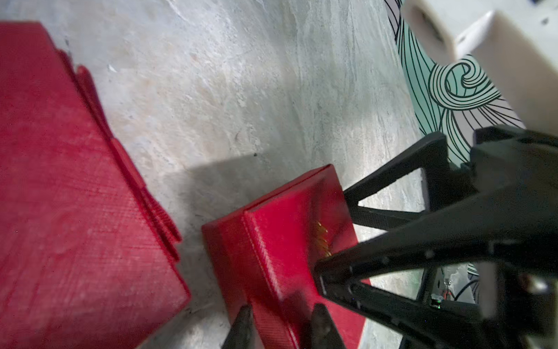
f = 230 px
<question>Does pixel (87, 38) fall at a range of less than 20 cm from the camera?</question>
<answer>yes</answer>
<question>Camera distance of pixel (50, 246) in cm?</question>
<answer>5.4 cm</answer>
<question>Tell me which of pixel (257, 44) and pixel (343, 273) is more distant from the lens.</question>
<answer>pixel (257, 44)</answer>
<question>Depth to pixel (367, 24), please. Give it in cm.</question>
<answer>33.5 cm</answer>
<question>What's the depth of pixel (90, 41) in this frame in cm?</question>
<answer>9.5 cm</answer>
